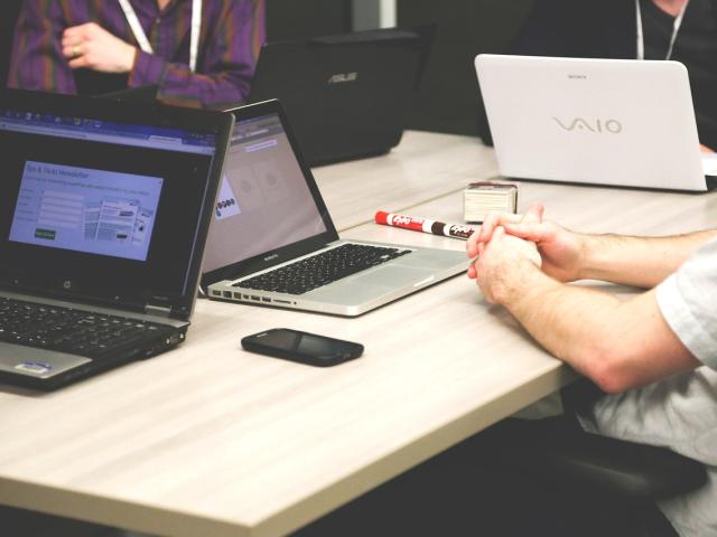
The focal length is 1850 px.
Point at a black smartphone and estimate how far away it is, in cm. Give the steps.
Location: (301, 347)
Endpoints: (242, 340), (361, 352)
Span in pixels = sqrt((361 - 242)^2 + (352 - 340)^2) = 120 px
Physical span ≈ 12.8 cm
Depth = focal length * physical span / span in pixels = 1850 * 12.8 / 120 = 197.3 cm
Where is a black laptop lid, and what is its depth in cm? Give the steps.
Location: (264, 200)
Endpoints: (253, 272), (276, 102)
Span in pixels = sqrt((276 - 253)^2 + (272 - 102)^2) = 172 px
Physical span ≈ 21.2 cm
Depth = focal length * physical span / span in pixels = 1850 * 21.2 / 172 = 228.0 cm
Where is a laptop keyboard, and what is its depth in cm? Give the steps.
Location: (322, 270)
Endpoints: (234, 285), (409, 250)
Span in pixels = sqrt((409 - 234)^2 + (285 - 250)^2) = 178 px
Physical span ≈ 21.5 cm
Depth = focal length * physical span / span in pixels = 1850 * 21.5 / 178 = 223.5 cm
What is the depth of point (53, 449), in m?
1.778
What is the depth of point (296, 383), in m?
1.909
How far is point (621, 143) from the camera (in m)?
2.618
